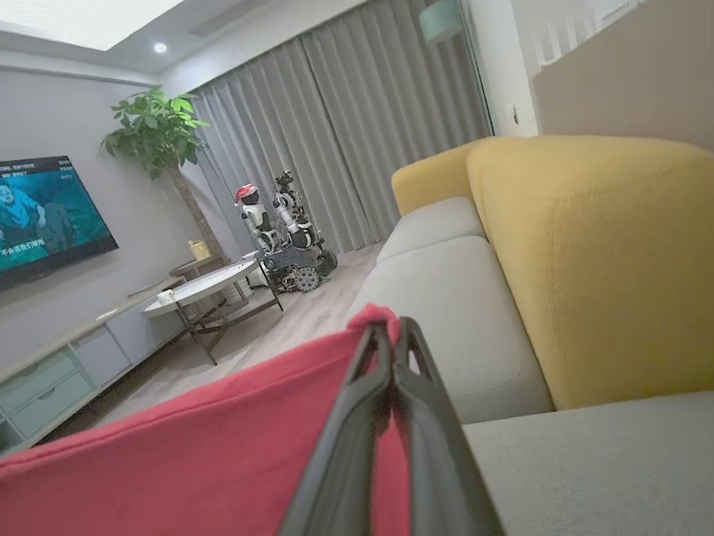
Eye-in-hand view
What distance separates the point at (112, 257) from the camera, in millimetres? I'd say 2916 millimetres.
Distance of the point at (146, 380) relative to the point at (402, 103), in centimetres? That's roughly 308.9 centimetres.
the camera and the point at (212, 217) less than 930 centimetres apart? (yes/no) yes
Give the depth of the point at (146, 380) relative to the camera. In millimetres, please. Around 2517 millimetres.
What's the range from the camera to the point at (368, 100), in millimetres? That's 3585 millimetres.
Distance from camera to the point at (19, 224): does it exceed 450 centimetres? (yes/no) no
